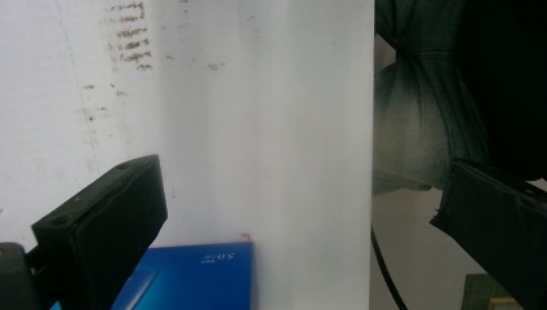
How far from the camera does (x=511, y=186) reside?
0.068 meters

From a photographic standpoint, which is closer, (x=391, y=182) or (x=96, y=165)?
(x=96, y=165)

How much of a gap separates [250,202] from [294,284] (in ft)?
0.396

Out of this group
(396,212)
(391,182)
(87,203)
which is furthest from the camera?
(396,212)

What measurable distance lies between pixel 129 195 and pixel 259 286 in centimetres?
30.5

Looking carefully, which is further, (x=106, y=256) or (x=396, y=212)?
(x=396, y=212)

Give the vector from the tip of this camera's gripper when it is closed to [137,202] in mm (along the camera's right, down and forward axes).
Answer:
(-47, 6, -36)

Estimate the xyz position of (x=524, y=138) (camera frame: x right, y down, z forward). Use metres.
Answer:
(0.289, -0.019, 0.321)

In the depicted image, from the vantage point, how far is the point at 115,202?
2.67 inches

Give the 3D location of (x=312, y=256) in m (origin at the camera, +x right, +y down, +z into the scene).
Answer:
(0.046, 0.120, 0.334)

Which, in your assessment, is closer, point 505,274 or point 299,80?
point 505,274

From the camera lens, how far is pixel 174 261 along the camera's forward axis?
0.957 ft

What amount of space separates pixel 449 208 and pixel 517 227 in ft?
0.069

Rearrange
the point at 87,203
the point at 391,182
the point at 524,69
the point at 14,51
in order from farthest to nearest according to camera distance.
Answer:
1. the point at 391,182
2. the point at 524,69
3. the point at 14,51
4. the point at 87,203

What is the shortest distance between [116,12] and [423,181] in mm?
460

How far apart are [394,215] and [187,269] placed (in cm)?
93.0

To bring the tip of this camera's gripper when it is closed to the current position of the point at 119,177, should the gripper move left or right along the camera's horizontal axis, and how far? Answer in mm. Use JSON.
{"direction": "left", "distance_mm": 52}

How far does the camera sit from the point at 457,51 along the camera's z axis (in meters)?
0.365

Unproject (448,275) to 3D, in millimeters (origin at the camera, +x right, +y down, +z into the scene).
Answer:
(699, 482, 1113)

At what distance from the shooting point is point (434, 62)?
402mm

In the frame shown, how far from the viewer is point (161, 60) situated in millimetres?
276

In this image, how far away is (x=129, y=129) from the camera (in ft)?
0.952

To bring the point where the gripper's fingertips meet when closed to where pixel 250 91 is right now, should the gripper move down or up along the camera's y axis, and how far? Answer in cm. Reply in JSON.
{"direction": "up", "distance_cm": 7.3}

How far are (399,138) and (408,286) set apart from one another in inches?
37.97

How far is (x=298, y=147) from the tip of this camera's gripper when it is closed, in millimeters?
191

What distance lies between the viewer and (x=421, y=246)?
3.524 feet

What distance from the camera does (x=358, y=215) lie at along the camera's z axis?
32.4 cm
